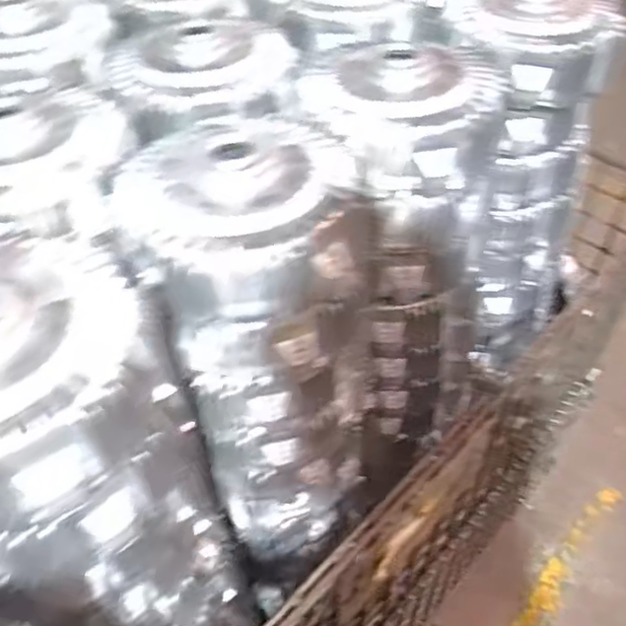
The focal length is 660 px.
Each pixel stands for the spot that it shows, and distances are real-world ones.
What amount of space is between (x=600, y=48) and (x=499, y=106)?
0.169m

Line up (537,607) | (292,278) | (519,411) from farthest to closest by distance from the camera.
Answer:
(537,607) > (519,411) > (292,278)

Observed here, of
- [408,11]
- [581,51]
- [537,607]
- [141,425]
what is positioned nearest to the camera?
[141,425]

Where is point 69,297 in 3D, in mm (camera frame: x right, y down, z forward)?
(-148, -10, 400)

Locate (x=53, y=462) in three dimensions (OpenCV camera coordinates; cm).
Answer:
(-14.3, 8.3, 36.3)

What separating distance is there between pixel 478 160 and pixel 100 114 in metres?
0.329

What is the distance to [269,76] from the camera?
61.9 centimetres

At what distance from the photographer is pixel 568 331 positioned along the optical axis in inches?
43.87

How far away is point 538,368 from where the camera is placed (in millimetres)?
1187

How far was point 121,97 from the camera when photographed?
1.940ft

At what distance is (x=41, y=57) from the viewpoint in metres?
0.646

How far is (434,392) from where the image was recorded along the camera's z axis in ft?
2.549

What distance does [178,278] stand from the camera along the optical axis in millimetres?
428

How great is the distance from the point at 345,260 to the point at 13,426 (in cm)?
24.3

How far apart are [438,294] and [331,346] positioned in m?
0.187

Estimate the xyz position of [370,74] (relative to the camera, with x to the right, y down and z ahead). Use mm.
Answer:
(50, -209, 576)

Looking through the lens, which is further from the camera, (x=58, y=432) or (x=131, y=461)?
(x=131, y=461)

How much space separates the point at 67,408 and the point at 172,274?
0.113 meters

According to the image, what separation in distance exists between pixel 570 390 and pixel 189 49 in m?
0.839

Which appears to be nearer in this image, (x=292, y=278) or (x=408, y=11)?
(x=292, y=278)

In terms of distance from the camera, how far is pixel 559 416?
3.706ft

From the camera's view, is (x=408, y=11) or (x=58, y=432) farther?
(x=408, y=11)

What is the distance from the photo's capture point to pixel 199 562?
0.574 meters
